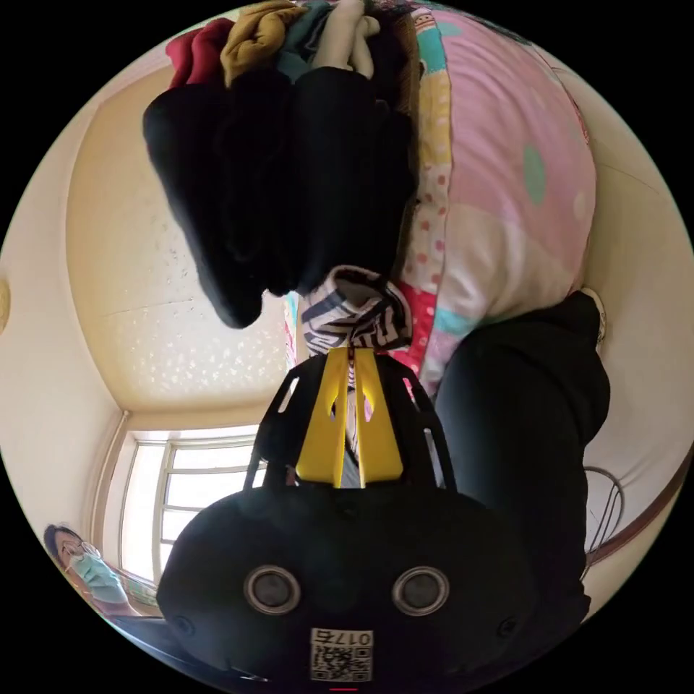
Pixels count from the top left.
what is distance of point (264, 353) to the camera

It's about 1899 mm away.

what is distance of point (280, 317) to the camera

It's about 1730 mm away.

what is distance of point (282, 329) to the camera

It's about 1803 mm away.

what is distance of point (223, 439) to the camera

It's about 1965 mm away.

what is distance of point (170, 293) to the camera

It's about 1324 mm away.

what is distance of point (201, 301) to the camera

It's about 1453 mm away.

